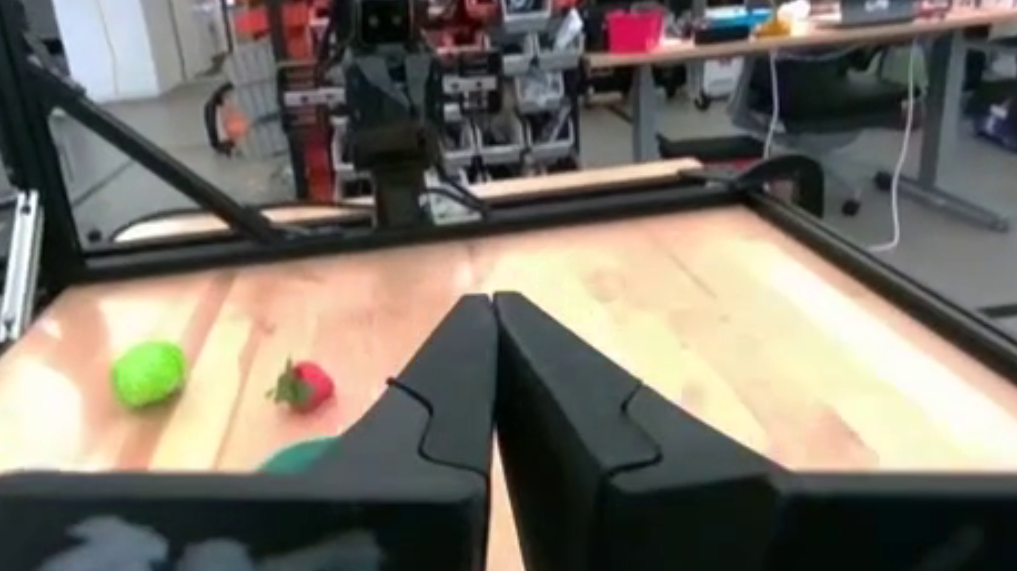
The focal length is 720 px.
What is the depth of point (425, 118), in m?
0.569
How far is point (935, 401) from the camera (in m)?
0.434
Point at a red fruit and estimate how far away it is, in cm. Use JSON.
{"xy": [305, 392], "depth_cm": 49.2}
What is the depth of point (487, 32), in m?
2.245
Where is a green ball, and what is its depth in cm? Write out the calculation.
Location: (145, 374)
Edges: (115, 384), (184, 361)
Apparent size = √((184 − 115)² + (384 − 361)²) = 73 px
Physical size ≈ 4.9 cm
Distance from the camera = focal length × physical size ÷ apparent size = 720 × 4.9 ÷ 73 = 48.3 cm
